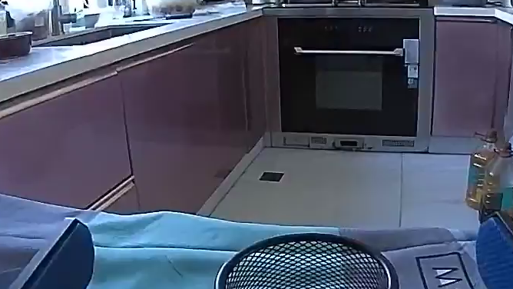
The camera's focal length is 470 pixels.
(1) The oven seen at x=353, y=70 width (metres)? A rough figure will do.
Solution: 0.81 m
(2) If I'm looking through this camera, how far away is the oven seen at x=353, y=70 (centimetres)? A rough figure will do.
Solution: 249 cm
